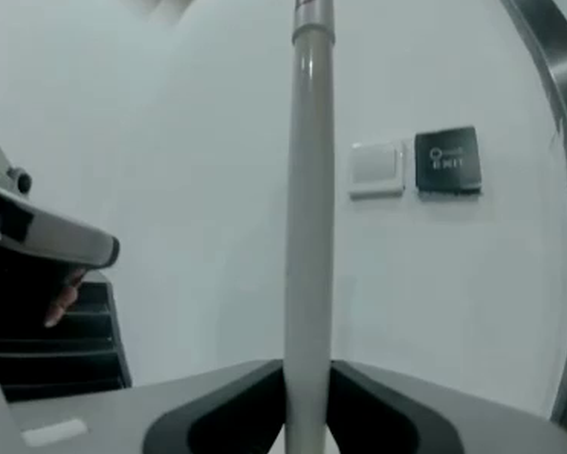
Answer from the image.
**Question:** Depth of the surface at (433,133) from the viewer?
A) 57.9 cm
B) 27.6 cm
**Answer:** B)

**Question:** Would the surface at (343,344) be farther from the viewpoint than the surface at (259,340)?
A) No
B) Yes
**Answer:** A)

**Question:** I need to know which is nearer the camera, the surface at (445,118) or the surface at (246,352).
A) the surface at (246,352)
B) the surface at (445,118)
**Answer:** B)

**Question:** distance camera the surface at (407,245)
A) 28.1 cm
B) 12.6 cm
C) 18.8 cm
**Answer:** A)

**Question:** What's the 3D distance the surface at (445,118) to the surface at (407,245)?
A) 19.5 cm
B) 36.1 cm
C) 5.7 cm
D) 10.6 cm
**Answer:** A)

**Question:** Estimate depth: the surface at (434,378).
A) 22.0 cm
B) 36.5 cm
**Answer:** A)

